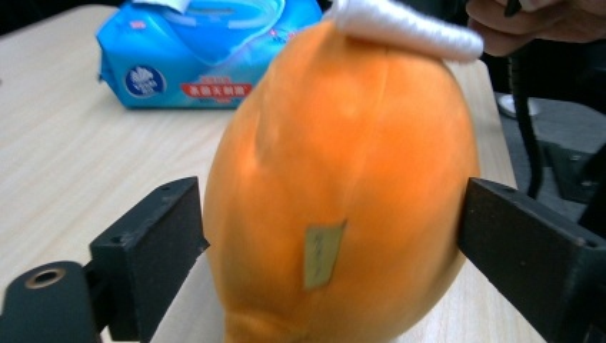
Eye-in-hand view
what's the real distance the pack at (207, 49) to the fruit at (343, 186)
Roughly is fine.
about 23 cm
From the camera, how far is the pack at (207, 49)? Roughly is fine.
about 25 cm
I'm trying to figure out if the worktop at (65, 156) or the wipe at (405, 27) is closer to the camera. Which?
the wipe
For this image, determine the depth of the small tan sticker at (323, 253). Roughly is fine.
about 8 cm
